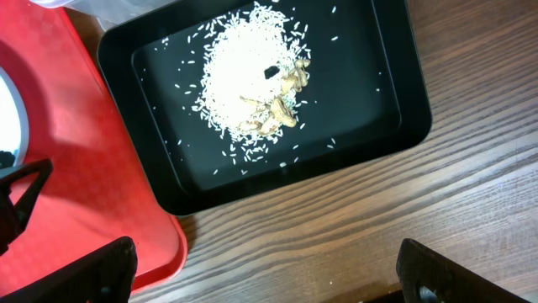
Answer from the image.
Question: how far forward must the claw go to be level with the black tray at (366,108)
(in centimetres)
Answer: Estimated 19.8cm.

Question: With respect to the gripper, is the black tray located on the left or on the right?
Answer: The answer is right.

